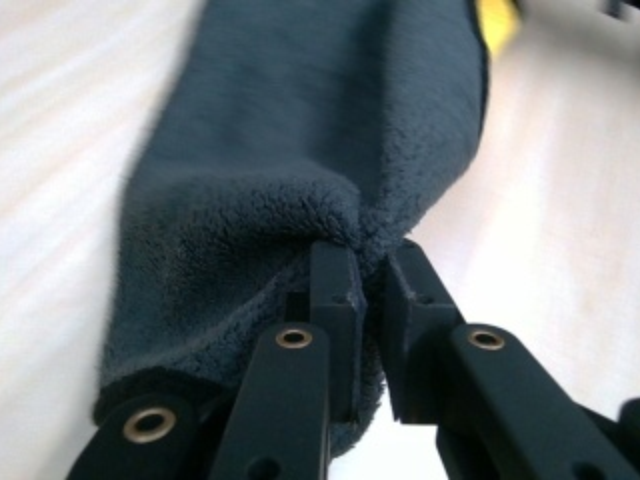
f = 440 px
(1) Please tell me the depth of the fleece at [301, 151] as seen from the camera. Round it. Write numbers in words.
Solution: twenty centimetres
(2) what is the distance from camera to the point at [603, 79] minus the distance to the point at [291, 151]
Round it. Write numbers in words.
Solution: twelve centimetres
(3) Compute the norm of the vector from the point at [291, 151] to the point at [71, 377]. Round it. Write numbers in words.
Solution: thirteen centimetres
